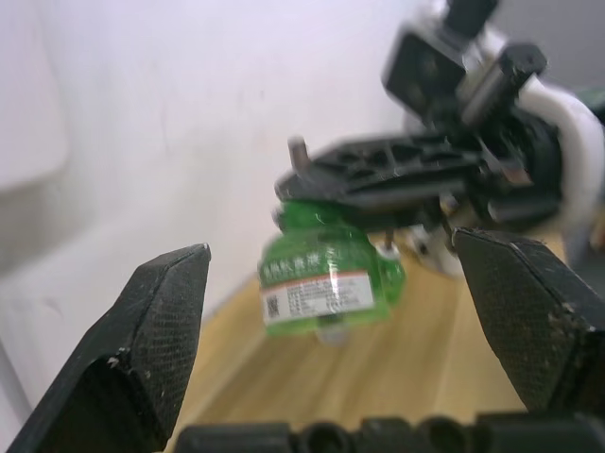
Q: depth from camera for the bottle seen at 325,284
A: 11.7 cm
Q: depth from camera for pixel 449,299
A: 42.6 cm
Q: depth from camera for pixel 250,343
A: 36.2 cm
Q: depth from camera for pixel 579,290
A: 6.6 cm
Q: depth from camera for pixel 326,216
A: 13.2 cm
